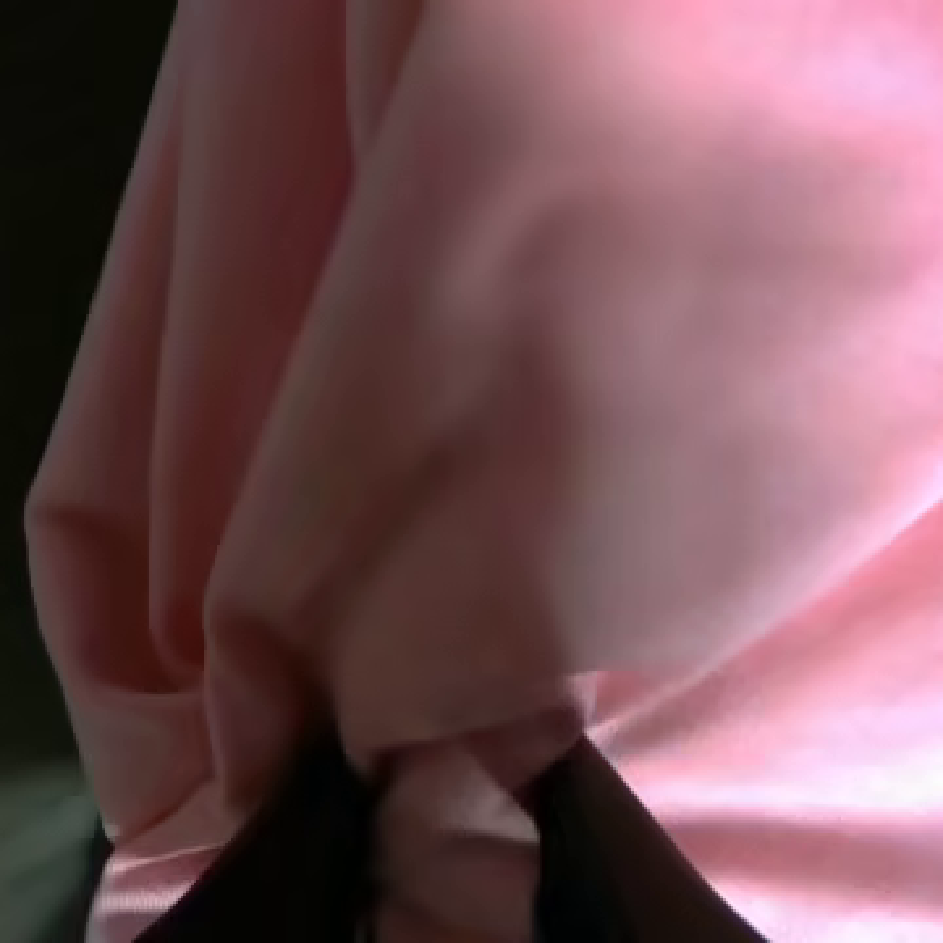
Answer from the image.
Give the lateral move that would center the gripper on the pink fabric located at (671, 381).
2.4cm to the right
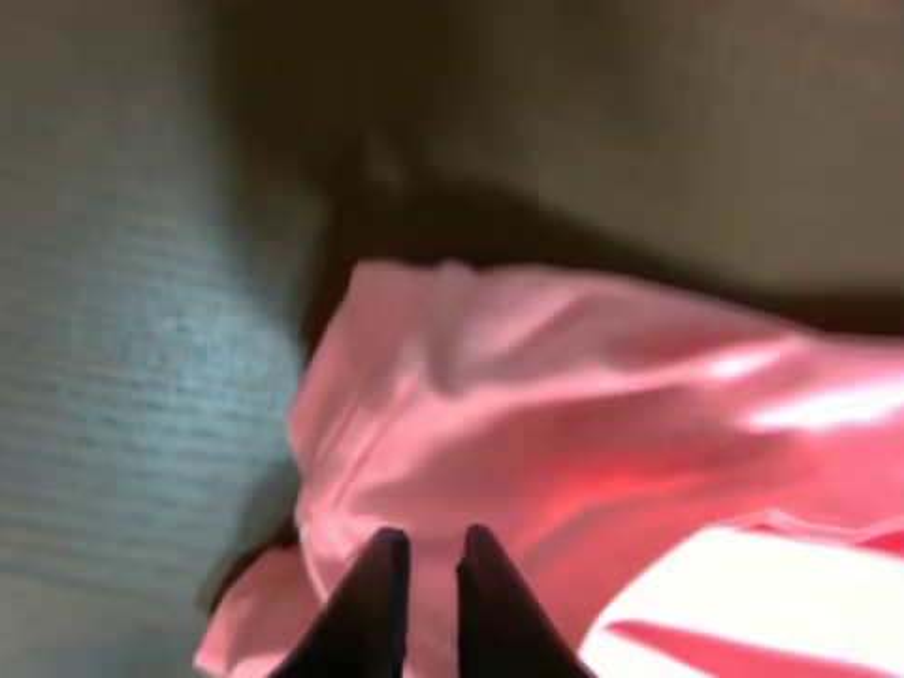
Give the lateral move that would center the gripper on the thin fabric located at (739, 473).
8.1cm to the right
